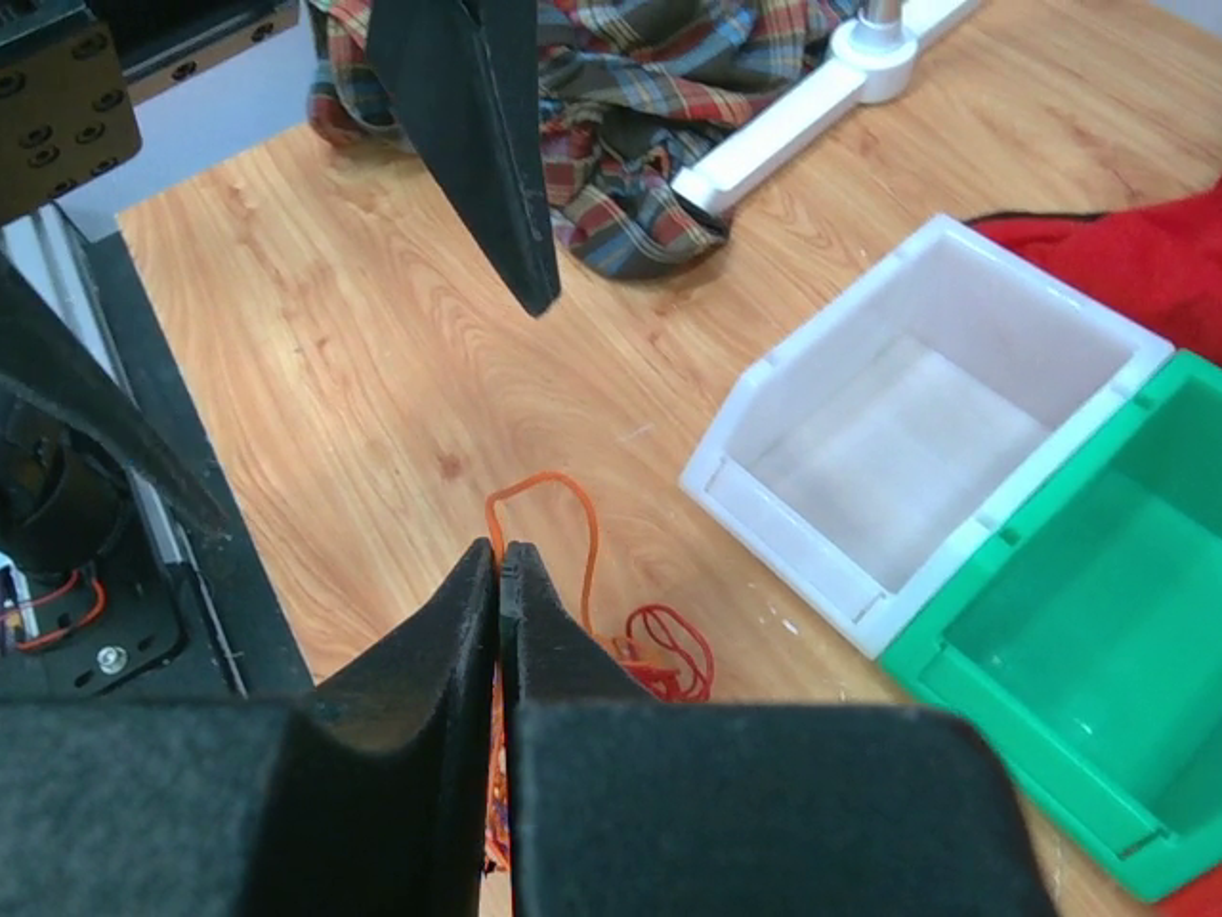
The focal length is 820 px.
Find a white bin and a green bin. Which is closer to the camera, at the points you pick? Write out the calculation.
White bin: pixel (907, 415), depth ≈ 43.6 cm
Green bin: pixel (1133, 639), depth ≈ 36.2 cm
Depths: 36.2 < 43.6
Answer: green bin
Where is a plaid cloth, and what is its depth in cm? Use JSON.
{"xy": [661, 67], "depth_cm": 52.6}
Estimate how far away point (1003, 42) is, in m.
0.571
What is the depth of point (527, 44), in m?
0.162
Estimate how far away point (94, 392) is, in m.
0.139
